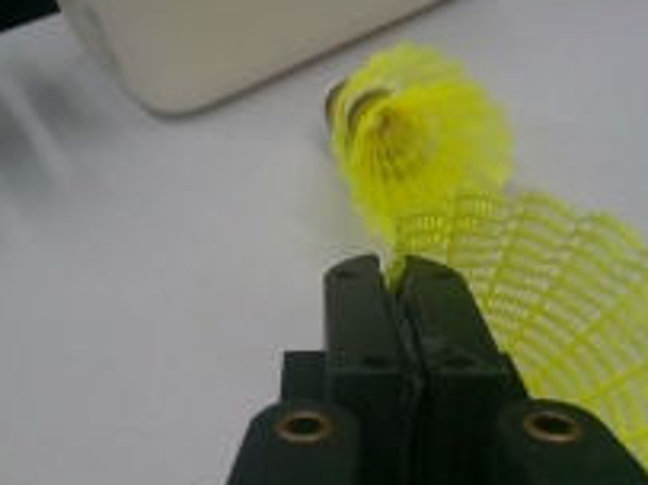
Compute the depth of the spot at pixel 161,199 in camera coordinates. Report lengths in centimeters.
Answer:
Maybe 32.4 cm.
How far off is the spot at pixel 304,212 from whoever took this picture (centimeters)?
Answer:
Looks like 29.6 cm.
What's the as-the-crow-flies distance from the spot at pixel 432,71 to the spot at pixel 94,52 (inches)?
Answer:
It comes to 9.5 in.
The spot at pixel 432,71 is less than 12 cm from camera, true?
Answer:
no
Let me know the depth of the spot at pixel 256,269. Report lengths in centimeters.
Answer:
The depth is 27.4 cm.
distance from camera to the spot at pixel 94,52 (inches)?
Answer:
Roughly 16.7 in from the viewpoint.
